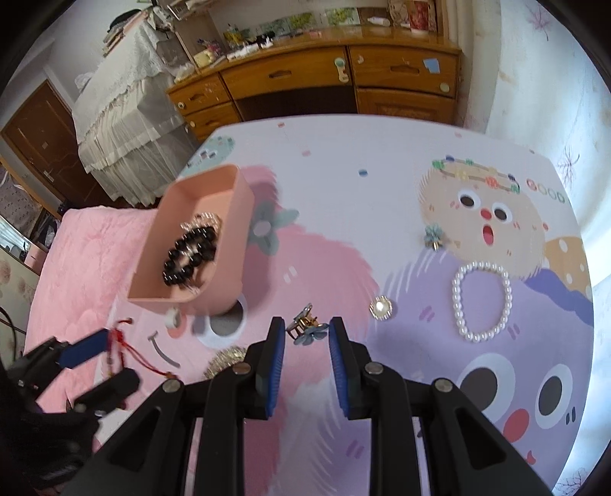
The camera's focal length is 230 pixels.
Q: Calculate the distance from the round pearl brooch @ (380, 307) to the blue flower hair clip @ (307, 328). (Unit: millimeters) Digits only.
A: 86
Q: The round pearl brooch @ (380, 307): how wide in millimeters? Digits only.
A: 20
Q: Who's farther from the camera here, the blue flower hair clip @ (307, 328) or the wooden desk @ (324, 76)?
A: wooden desk
